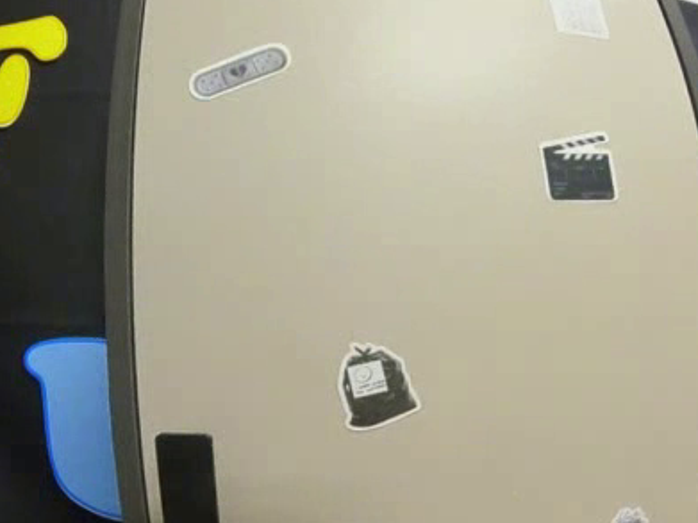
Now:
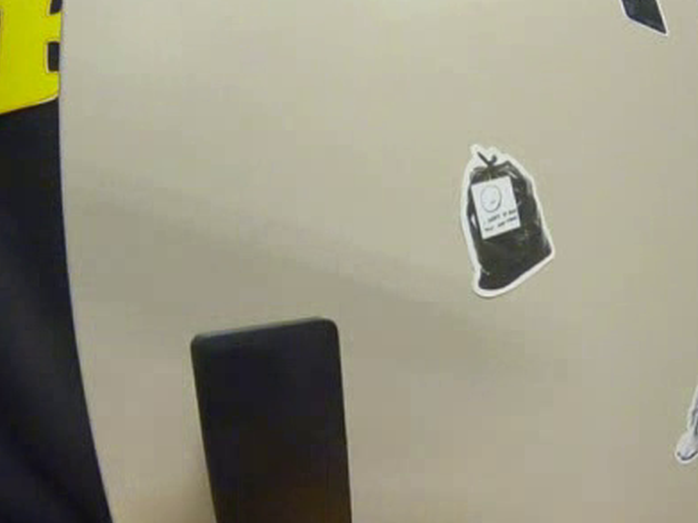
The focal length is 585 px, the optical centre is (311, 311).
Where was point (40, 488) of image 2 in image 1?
out of view
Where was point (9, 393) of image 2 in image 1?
out of view
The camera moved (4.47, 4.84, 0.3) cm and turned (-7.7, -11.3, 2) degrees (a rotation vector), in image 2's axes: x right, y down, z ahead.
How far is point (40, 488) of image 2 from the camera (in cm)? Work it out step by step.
Same point in image 1: out of view, so can't triangulate
Estimated depth ≈ 86.6 cm
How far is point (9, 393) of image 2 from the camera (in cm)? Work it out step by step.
Same point in image 1: out of view, so can't triangulate
Estimated depth ≈ 84.9 cm
